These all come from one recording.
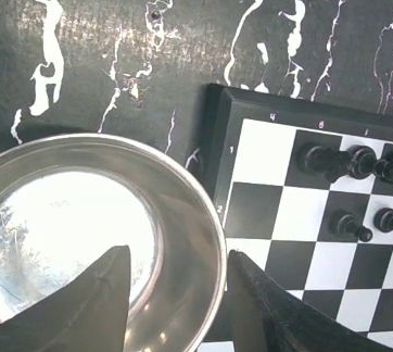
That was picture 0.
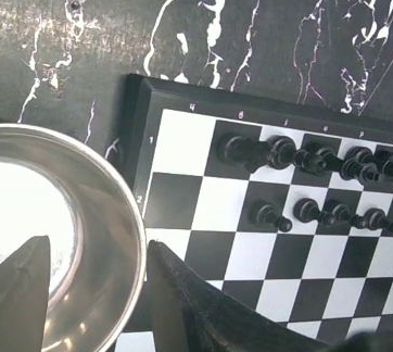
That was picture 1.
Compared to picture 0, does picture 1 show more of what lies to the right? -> yes
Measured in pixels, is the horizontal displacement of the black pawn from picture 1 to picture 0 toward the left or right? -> right
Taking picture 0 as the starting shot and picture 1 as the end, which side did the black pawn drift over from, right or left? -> right
